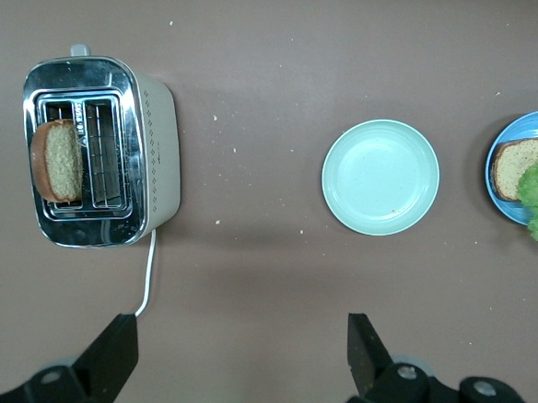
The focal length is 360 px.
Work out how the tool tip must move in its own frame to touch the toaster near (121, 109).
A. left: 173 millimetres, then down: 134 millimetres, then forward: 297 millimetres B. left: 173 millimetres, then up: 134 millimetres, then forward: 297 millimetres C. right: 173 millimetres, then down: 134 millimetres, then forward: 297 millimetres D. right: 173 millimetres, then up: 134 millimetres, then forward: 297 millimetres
B
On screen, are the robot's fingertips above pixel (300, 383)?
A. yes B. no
A
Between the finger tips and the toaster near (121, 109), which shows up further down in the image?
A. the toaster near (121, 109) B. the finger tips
B
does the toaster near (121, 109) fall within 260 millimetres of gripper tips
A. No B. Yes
A
